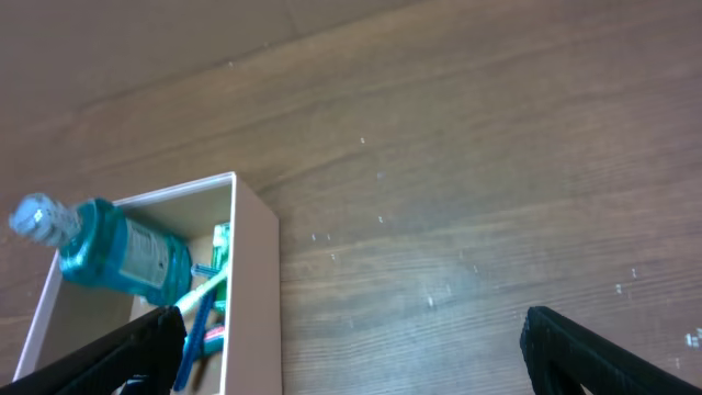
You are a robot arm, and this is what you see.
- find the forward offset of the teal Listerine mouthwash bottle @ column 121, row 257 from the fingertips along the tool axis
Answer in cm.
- It's 19.3 centimeters.
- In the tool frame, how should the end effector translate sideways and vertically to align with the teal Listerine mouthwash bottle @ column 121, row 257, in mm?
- To line the gripper up with the teal Listerine mouthwash bottle @ column 121, row 257 in its own frame, it should move 205 millimeters left and 111 millimeters down.
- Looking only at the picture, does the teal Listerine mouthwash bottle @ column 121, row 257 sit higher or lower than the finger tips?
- The teal Listerine mouthwash bottle @ column 121, row 257 is higher in the picture.
